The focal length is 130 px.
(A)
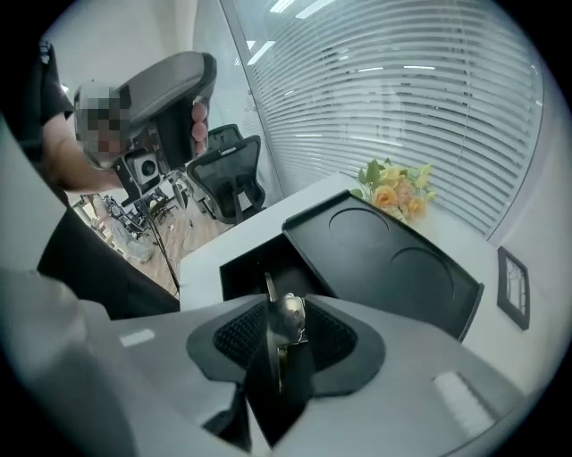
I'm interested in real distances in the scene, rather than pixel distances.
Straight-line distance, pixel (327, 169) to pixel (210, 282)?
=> About 63.4 centimetres apart.
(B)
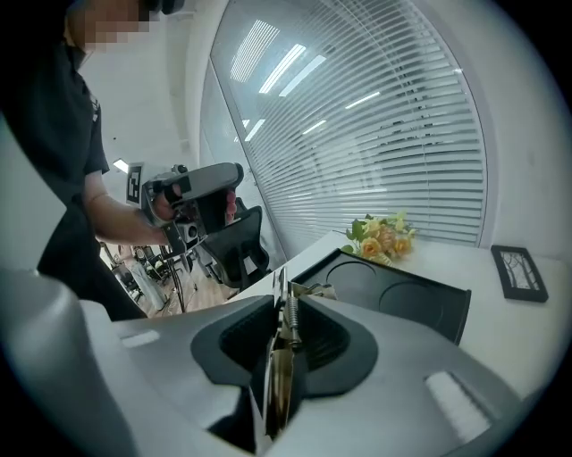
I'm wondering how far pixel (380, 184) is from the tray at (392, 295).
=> Straight line: 36.0 centimetres.
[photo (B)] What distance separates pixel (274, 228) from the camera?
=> That's 113.8 centimetres.
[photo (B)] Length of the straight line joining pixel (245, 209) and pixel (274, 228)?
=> 29.5 centimetres
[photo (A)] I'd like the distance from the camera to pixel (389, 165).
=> The camera is 24.1 centimetres from pixel (389, 165).
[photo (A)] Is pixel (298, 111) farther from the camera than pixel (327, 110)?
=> yep
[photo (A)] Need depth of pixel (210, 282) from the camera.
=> Estimated at 27.5 centimetres.
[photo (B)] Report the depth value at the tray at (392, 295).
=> That's 16.1 centimetres.
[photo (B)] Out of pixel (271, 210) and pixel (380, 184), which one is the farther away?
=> I think pixel (271, 210).
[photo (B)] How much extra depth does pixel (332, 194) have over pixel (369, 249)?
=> The gap is 28.0 centimetres.
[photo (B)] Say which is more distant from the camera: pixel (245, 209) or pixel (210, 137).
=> Looks like pixel (210, 137).
